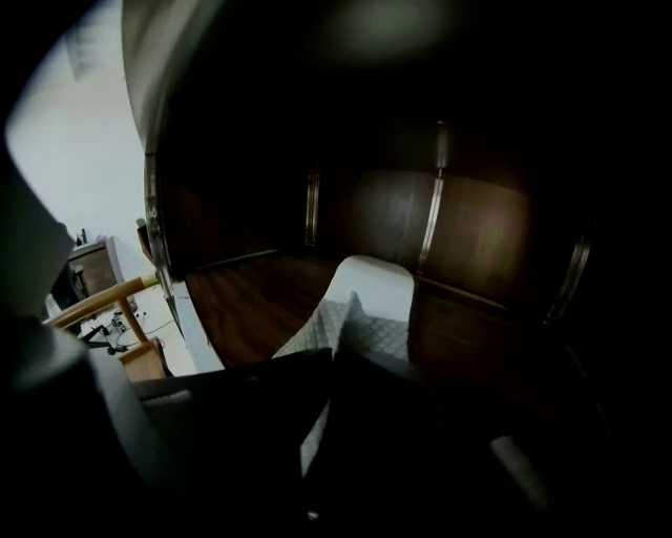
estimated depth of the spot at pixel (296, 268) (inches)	12.9
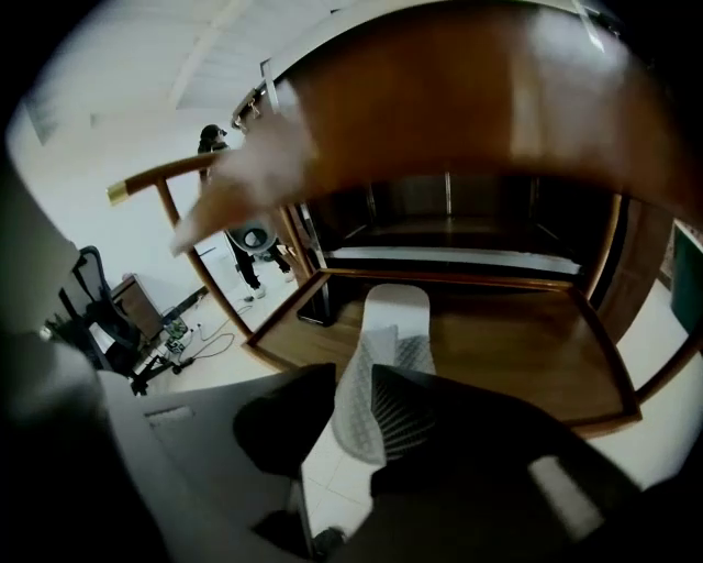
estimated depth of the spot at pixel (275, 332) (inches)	12.6
